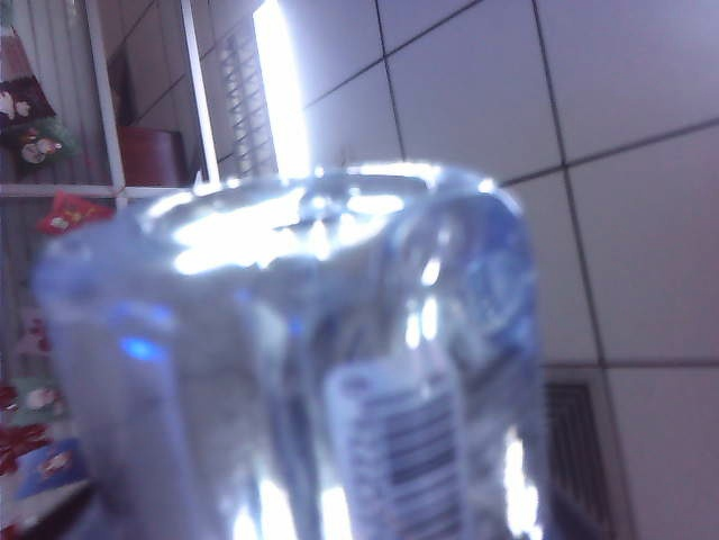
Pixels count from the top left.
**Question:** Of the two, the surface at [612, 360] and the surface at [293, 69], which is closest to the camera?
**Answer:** The surface at [612, 360]

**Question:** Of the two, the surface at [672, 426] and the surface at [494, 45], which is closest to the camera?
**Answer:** The surface at [672, 426]

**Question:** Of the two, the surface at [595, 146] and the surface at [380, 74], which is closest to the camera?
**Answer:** The surface at [595, 146]

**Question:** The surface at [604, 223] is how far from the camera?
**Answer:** ~1.3m

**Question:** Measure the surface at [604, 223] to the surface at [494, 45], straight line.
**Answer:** ~0.6m

